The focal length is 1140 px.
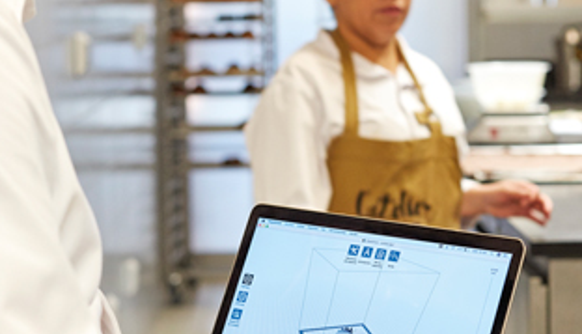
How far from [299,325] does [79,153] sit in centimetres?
244

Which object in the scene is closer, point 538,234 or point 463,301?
point 463,301

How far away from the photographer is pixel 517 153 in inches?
130

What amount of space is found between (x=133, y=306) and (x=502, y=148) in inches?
67.2

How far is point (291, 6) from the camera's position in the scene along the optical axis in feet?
20.9

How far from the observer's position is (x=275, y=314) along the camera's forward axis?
117 cm

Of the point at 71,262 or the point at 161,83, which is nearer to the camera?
the point at 71,262

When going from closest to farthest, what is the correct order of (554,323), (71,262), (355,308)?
(71,262) < (355,308) < (554,323)

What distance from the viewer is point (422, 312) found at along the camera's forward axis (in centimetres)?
115

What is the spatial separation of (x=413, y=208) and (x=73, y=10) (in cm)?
171

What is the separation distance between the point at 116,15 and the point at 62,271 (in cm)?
375

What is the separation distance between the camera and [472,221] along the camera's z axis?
234 centimetres

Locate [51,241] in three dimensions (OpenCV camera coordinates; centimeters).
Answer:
(-15, 5, 74)

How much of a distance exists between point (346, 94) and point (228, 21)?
148 inches

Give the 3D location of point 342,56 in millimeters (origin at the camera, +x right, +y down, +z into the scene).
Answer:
(99, -213, 2209)

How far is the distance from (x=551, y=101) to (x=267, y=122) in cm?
324

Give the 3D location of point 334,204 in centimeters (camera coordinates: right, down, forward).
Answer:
(8, 7, 218)

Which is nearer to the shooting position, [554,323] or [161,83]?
[554,323]

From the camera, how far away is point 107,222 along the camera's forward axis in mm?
3984

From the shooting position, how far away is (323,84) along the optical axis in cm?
216

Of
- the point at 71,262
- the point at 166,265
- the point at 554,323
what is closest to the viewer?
the point at 71,262

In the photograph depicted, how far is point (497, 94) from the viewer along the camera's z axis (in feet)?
12.4

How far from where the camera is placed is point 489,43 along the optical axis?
6195 mm
